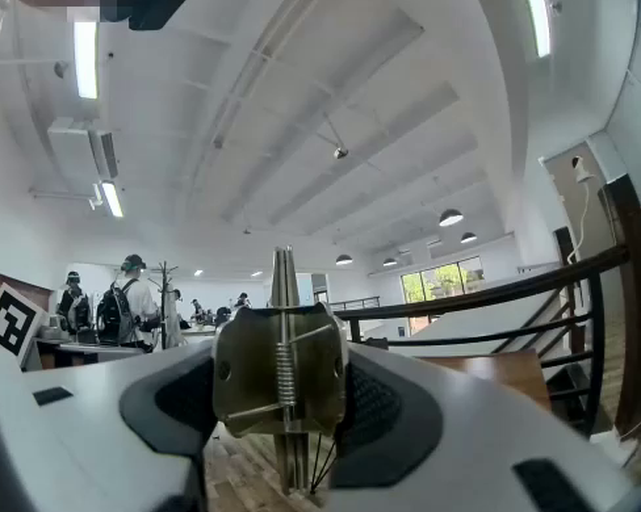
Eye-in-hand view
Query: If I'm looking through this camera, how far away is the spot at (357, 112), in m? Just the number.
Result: 2.84
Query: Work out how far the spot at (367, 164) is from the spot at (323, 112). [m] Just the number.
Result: 1.82
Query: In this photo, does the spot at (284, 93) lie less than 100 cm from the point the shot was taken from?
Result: no
